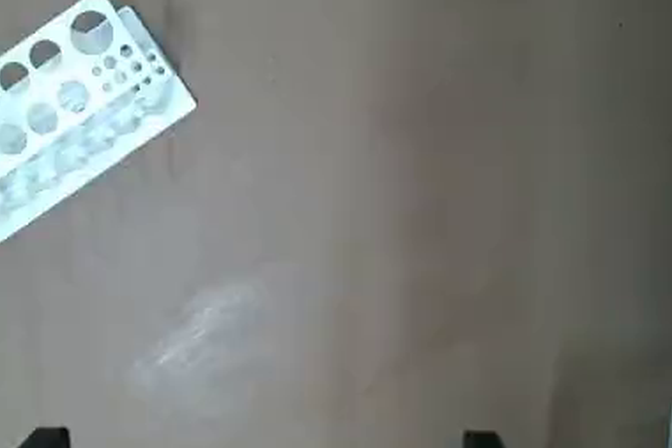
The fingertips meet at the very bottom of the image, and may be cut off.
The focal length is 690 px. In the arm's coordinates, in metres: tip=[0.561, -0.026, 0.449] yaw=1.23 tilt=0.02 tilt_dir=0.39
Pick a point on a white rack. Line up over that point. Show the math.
White rack: pixel (16, 117)
Spot straight below the gripper: (298, 204)
Gap right in the picture ≈ -0.200 m
Gap up in the picture ≈ 0.077 m
Picture right, in the arm's axes = (cos(yaw), sin(yaw)) = (cos(1.23), sin(1.23)) = (0.334, 0.942)
Picture up, in the arm's axes = (-sin(yaw), cos(yaw)) = (-0.942, 0.334)
Move = gap right × picture right + gap up × picture up = -0.200 × (0.334, 0.942) + 0.077 × (-0.942, 0.334) = (-0.139, -0.163) m
Target = tip + move = (0.561, -0.026) + (-0.139, -0.163) = (0.422, -0.189) m
Distance to move = √((-0.139)² + (-0.163)²) = 0.214 m
Already lined up (within 0.02 m)? 0.214 ≥ 0.02, so no
